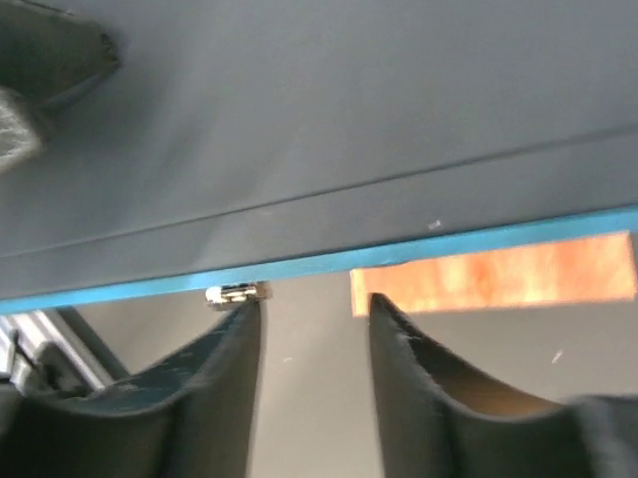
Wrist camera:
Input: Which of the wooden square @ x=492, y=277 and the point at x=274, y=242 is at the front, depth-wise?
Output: the point at x=274, y=242
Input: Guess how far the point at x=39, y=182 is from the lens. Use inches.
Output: approx. 6.6 in
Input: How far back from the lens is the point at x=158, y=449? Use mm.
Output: approx. 50 mm
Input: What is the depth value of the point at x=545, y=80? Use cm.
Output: approx. 9.9 cm
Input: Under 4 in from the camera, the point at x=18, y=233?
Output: no
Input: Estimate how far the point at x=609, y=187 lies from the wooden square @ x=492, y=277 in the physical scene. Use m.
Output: approx. 0.298 m
